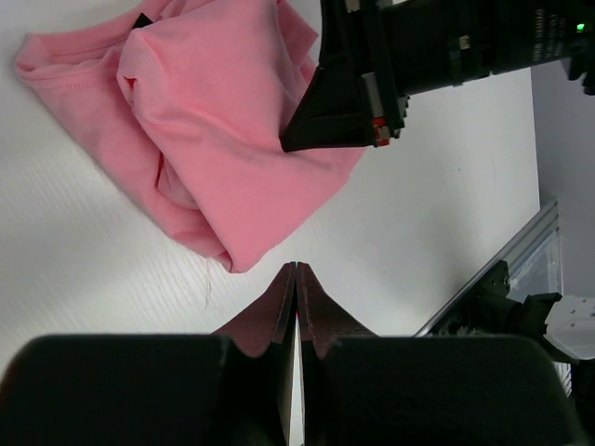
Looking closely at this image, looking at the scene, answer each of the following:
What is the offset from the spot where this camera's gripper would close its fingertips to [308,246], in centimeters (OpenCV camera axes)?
(1.1, 0.1, 22.8)

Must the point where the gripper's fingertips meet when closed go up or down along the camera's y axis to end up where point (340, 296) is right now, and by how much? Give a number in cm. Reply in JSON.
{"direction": "down", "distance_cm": 6.0}

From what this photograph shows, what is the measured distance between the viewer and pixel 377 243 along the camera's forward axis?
0.44 m

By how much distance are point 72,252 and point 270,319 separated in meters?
0.23

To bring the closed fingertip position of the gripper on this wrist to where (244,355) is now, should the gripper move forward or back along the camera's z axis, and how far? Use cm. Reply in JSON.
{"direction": "back", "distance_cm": 10.9}

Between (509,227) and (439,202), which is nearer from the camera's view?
(439,202)

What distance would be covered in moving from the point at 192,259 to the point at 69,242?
0.09m

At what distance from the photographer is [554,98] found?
61.6 centimetres

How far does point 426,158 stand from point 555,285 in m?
0.54

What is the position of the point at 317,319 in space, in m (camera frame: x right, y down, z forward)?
(0.004, 0.022, 0.087)

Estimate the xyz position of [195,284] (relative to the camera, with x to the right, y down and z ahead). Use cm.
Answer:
(-8.9, 4.8, 31.4)

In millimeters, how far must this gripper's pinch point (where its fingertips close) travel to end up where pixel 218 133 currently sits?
132

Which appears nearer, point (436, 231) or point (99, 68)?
point (99, 68)

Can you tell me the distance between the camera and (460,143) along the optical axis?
0.50 meters

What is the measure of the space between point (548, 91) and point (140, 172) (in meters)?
0.68

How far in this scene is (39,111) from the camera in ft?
0.77

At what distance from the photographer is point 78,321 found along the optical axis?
26.6cm

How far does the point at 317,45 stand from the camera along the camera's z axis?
34.0 cm

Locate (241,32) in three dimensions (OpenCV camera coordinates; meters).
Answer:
(-0.041, -0.137, 0.253)

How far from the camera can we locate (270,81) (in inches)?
10.53

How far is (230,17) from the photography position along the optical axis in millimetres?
250

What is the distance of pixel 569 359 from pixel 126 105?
54.0 centimetres

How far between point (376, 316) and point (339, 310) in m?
0.39

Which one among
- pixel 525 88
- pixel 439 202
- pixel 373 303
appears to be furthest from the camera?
pixel 525 88

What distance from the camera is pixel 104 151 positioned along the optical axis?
0.24m

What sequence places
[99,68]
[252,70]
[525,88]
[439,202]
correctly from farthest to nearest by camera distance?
[525,88] → [439,202] → [252,70] → [99,68]

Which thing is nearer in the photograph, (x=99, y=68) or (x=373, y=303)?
(x=99, y=68)
